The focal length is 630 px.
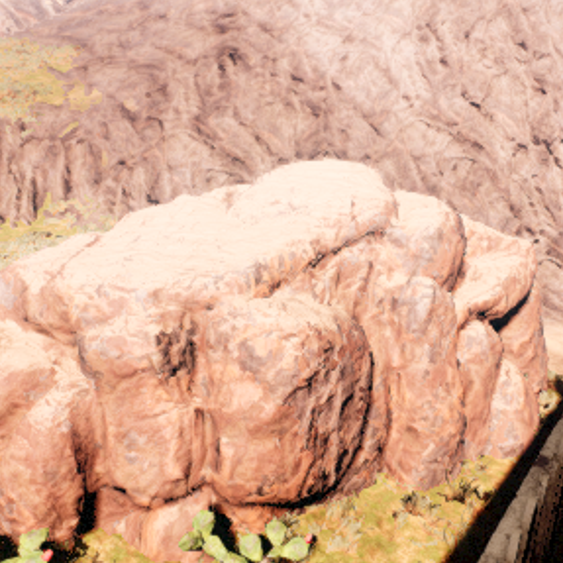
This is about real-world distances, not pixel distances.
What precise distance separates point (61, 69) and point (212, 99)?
3.75m

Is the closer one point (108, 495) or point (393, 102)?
point (108, 495)

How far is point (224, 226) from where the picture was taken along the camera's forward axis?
4628 mm

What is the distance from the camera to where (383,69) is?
11976 mm

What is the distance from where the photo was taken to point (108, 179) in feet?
37.0

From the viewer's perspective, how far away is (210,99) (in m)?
12.1

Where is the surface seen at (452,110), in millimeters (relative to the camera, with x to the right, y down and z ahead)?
(3224, -3217, 11248)

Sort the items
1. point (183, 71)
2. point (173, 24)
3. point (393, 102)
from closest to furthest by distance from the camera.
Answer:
point (393, 102) < point (183, 71) < point (173, 24)

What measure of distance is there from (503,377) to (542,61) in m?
8.56

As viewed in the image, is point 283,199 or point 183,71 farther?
point 183,71

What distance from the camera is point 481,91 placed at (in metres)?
11.3

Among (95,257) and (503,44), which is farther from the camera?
(503,44)

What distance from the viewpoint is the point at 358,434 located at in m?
4.27

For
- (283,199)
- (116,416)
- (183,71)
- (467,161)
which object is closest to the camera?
(116,416)

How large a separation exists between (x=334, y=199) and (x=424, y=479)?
2219 millimetres

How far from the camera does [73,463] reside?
380 centimetres

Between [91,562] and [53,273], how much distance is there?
5.65 ft

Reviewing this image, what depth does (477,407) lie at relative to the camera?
5029 mm

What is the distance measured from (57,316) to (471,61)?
33.5 feet

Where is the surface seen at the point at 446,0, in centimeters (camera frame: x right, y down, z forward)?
(347, -590, 1246)

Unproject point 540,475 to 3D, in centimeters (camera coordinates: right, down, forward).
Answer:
(146, 108, 340)

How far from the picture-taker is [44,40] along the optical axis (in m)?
15.4

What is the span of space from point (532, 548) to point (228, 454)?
1727 millimetres
